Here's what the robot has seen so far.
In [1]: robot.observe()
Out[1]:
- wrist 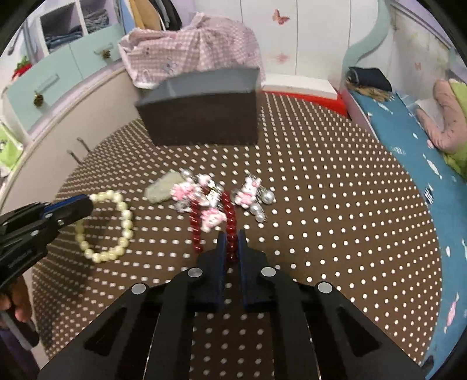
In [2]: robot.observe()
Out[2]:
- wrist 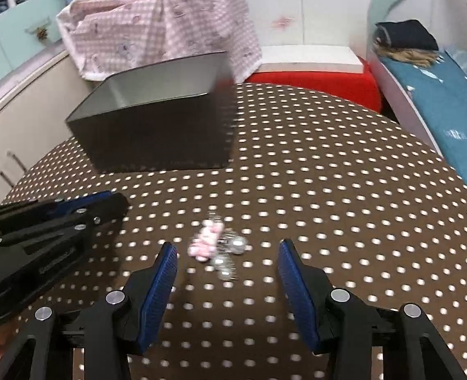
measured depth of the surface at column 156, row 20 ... 0.598 meters.
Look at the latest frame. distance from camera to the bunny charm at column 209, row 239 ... 0.150 meters.
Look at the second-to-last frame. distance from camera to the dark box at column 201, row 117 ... 0.181 meters.
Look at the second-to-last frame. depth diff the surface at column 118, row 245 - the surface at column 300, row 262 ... 0.025 meters.
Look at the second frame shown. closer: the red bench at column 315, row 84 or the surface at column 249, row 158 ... The surface at column 249, row 158.
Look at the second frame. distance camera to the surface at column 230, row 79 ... 0.226 meters.
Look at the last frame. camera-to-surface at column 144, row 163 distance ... 0.217 meters.
